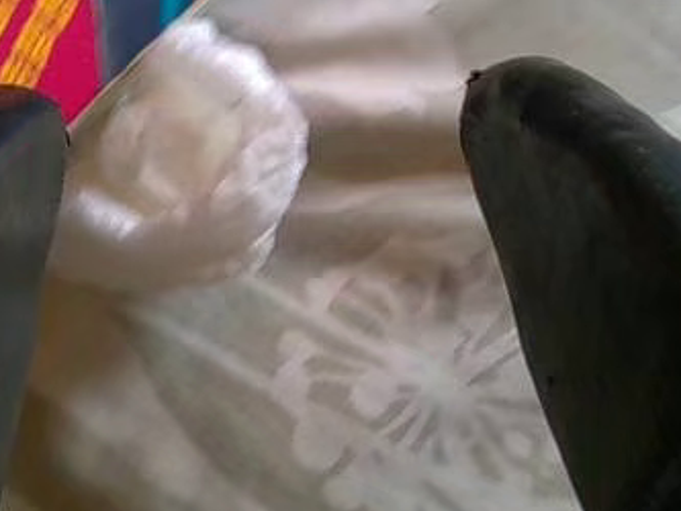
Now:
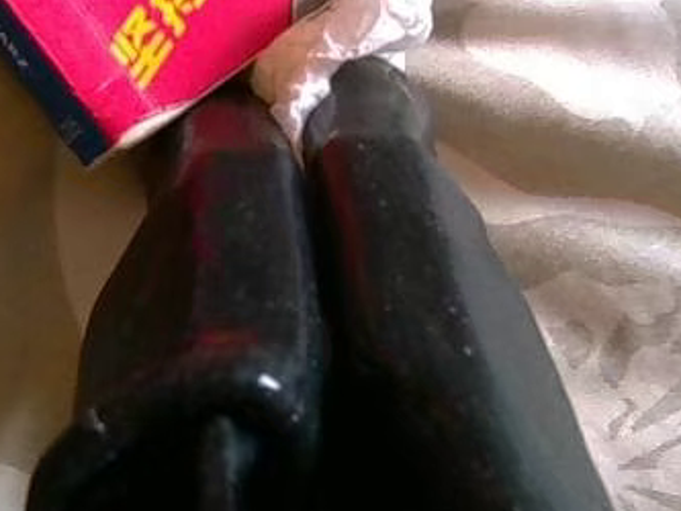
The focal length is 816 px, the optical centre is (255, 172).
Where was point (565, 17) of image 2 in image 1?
[350, 39]
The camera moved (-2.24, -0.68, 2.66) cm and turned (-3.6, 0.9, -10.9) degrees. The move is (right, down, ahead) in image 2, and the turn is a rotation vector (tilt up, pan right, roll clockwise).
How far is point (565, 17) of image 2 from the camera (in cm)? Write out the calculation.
Match in image 1: (350, 39)
Lens distortion: small
Without the rotation = (350, 39) rotated by (3.6, -0.9, 10.9) degrees = (367, 6)
Parallax in x = 367 − 565 = -198 px
Pixels from centre = 367 − 255 = 112 px
Depth = (focal length × move right − pixels from centre × move ahead) ÷ parallax = (816 × (-2.24) − 112 × 2.66) ÷ (-198) = (-1827.84 − 297.92) ÷ (-198) = -2125.76 ÷ (-198) = 10.7 cm
